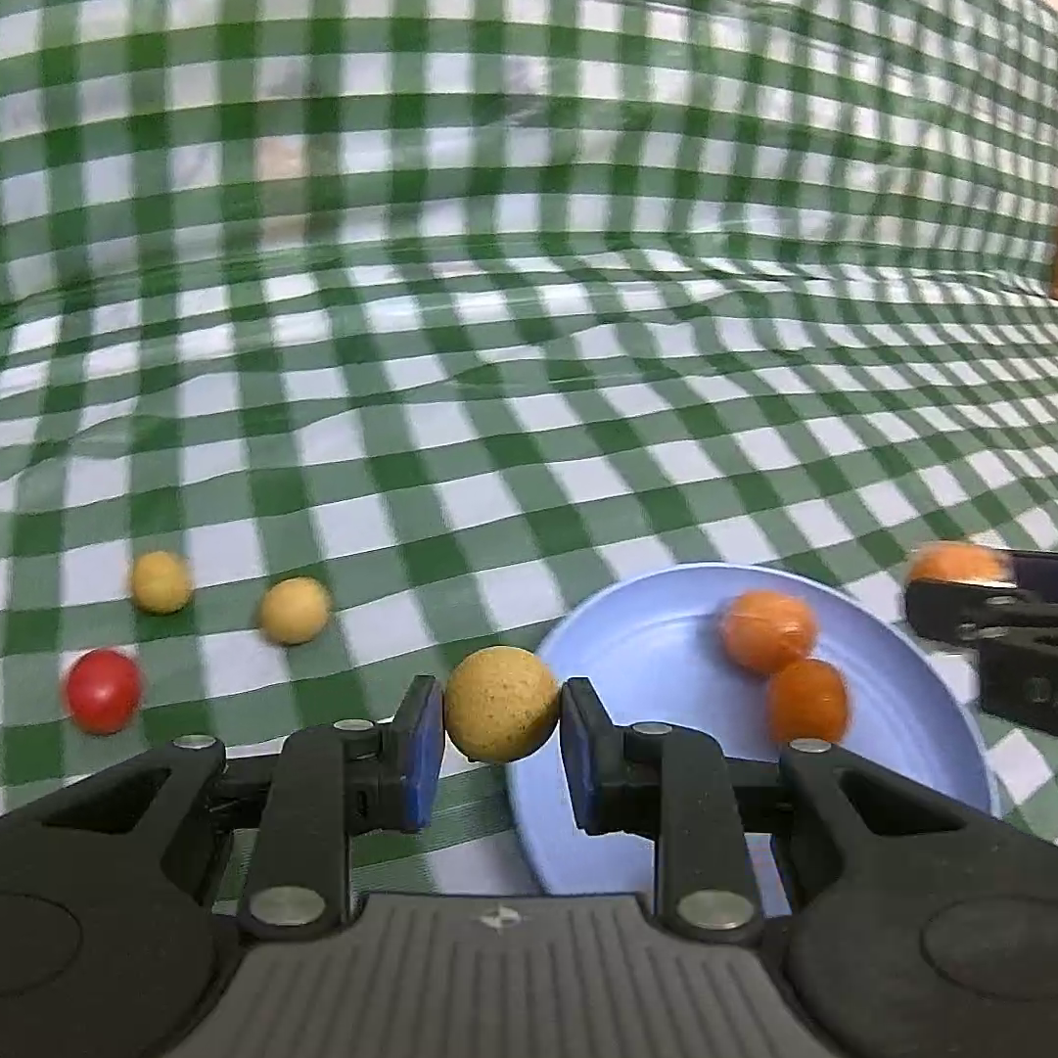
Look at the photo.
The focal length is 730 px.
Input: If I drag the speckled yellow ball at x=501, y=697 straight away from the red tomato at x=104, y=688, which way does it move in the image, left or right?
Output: right
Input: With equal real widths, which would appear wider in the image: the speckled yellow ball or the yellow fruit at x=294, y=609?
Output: the speckled yellow ball
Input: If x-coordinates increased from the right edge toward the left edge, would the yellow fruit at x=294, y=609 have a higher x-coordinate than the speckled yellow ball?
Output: yes
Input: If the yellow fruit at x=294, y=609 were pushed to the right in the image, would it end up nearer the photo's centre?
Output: yes
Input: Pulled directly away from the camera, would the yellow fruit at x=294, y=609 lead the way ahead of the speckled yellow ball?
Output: yes
